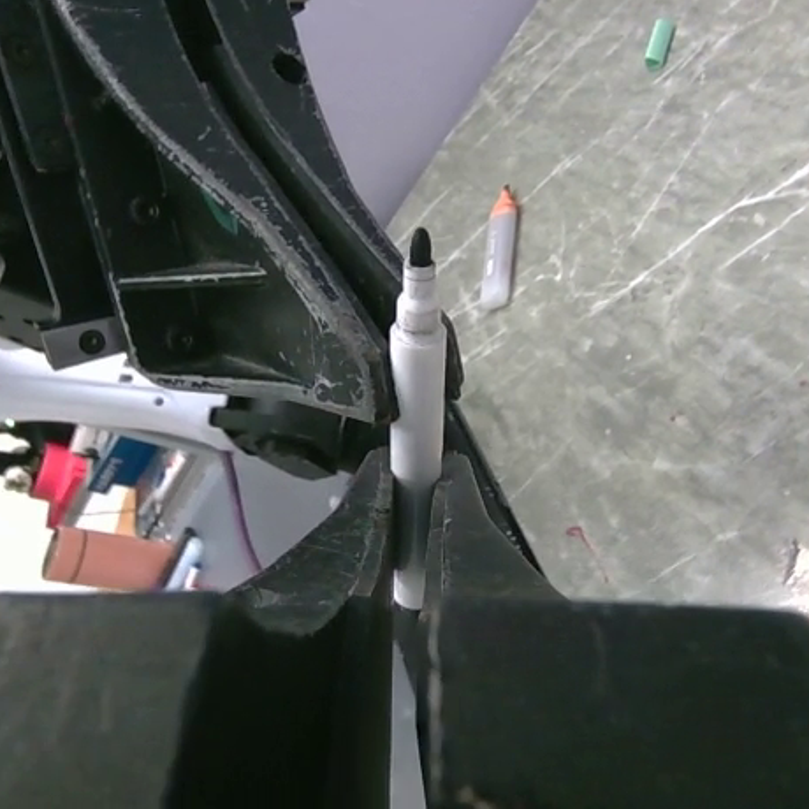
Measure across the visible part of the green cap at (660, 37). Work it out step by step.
Real size: about 3.6 cm
Edge pixels: (652, 71), (666, 18)
Size in pixels = sqrt((666 - 652)^2 + (71 - 18)^2) = 55 px
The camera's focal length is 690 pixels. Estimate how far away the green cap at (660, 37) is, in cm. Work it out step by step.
Depth = focal length * real size / size in pixels = 690 * 3.6 / 55 = 45.2 cm
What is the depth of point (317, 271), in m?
0.117
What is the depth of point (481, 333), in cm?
51.3
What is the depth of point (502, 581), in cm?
7.9
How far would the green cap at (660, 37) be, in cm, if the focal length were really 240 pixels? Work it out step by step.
Depth = focal length * real size / size in pixels = 240 * 3.6 / 55 = 15.7 cm
